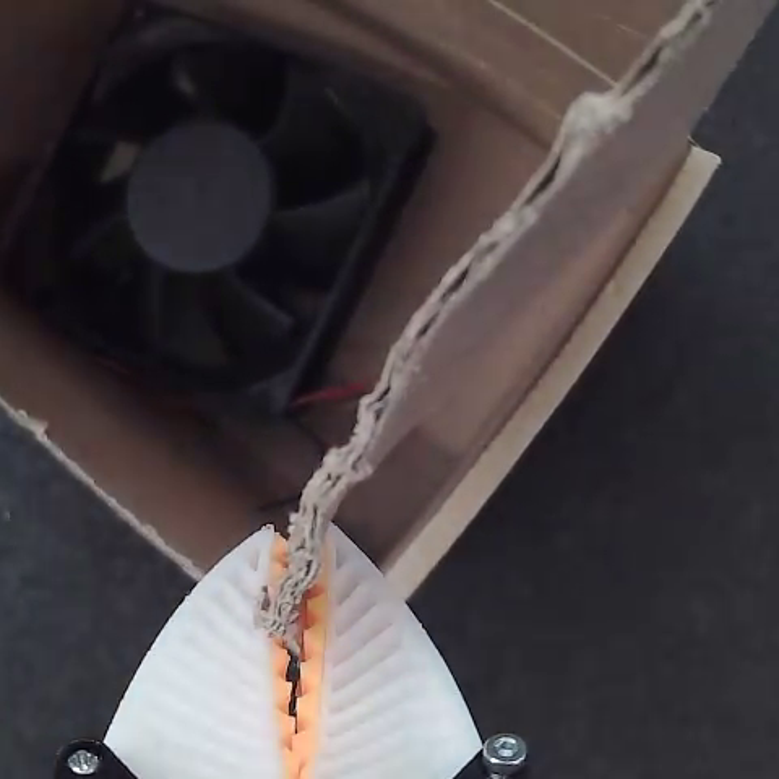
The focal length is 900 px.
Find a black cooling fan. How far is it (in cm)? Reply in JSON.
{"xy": [219, 195], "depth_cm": 23.3}
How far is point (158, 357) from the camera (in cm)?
24.7
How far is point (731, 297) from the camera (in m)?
0.23
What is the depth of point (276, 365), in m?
0.24
